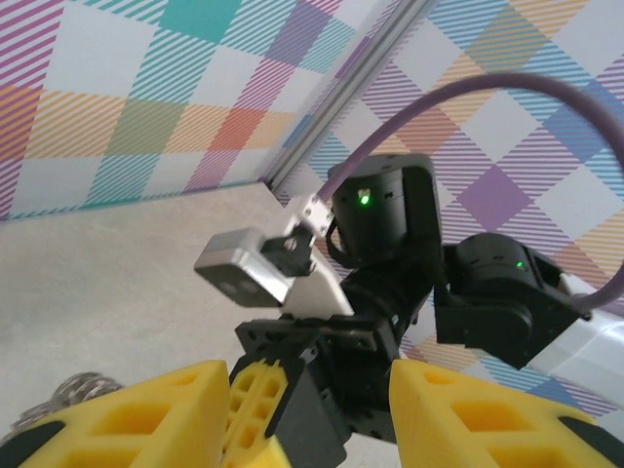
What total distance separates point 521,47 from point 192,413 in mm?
723

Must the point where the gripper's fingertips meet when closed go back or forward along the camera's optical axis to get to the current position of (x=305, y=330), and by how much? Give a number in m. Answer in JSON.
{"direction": "forward", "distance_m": 0.114}

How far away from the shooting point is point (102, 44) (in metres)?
0.358

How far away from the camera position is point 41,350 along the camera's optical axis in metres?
0.365

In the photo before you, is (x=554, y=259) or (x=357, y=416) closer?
(x=357, y=416)

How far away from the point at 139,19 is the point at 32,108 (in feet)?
0.436

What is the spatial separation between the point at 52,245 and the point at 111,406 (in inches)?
17.82

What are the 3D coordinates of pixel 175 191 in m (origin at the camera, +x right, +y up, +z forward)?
(-0.221, 0.074, 0.647)

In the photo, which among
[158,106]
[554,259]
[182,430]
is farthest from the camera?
[554,259]

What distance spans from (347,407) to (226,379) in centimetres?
13.4

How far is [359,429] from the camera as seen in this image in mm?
208

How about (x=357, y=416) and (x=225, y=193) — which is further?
(x=225, y=193)

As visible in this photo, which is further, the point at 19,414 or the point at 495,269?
the point at 19,414

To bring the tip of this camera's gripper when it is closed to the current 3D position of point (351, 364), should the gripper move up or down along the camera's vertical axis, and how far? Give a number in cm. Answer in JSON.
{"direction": "down", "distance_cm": 3.3}

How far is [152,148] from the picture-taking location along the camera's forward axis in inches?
20.62

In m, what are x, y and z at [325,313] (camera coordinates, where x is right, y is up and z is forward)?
(0.011, -0.044, 0.217)

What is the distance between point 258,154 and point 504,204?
45.9 centimetres

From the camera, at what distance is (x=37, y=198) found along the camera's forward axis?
451mm

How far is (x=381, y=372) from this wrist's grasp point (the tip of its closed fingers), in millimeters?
110

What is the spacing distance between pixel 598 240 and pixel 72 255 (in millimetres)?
754

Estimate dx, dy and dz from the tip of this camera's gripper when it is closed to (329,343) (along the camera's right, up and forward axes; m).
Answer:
(0.011, -0.023, 0.112)

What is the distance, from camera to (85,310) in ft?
1.360

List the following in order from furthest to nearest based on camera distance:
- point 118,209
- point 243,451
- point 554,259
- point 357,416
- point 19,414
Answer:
point 554,259 > point 118,209 > point 19,414 > point 357,416 > point 243,451

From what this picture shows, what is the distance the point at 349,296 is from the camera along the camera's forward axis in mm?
244

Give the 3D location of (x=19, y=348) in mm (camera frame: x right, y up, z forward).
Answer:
(-268, -106, 355)

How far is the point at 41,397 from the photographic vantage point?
0.341 m

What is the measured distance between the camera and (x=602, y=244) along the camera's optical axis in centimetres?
60.0
